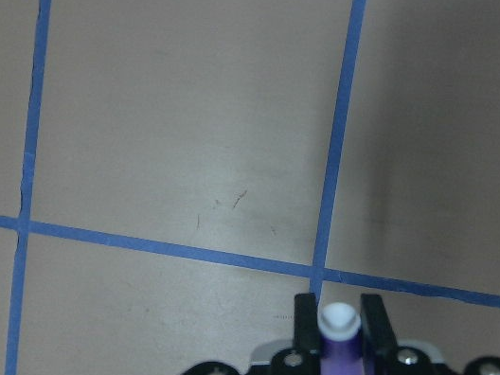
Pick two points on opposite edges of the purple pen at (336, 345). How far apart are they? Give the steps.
Real span ≈ 1.1 cm
Edge pixels: (322, 346), (361, 345)
Span in pixels = √((361 − 322)² + (346 − 345)²) = 39 px
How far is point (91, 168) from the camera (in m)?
0.352
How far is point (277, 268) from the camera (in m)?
0.355
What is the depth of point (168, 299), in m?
0.361
